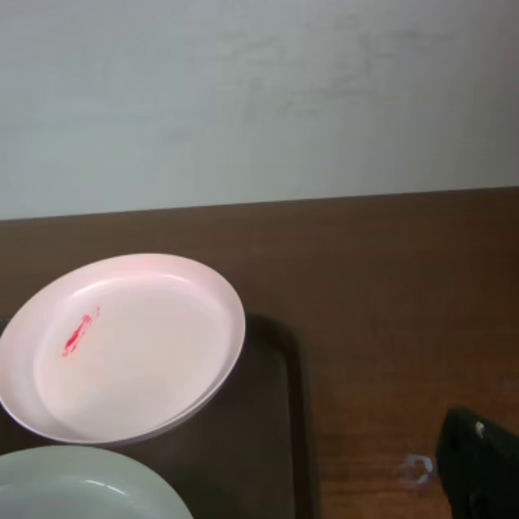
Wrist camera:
(1) Still short of the back plate near (123,346) after the jaws advance 7 inches straight ahead? Write 1 for yes and 0 for no.
Solution: 1
(2) Would the gripper have to move left or right to meet the back plate near (123,346)? Reply in plain English.
Solution: It's left for the back plate near (123,346).
